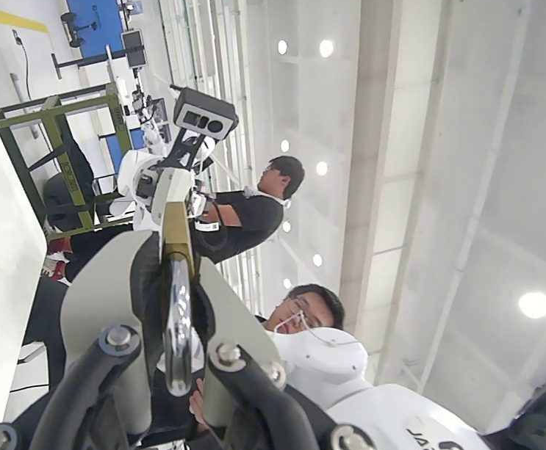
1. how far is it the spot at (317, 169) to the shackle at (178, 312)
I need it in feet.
Straight-line distance, the spot at (317, 169) to the shackle at (178, 312): 18.2 ft.
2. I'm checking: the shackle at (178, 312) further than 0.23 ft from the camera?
Yes.
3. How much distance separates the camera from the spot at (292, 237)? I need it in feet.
The spot at (292, 237) is at a depth of 20.4 ft.
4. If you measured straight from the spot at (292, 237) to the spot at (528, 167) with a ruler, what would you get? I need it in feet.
Measured point to point, the spot at (292, 237) and the spot at (528, 167) are 11.2 ft apart.
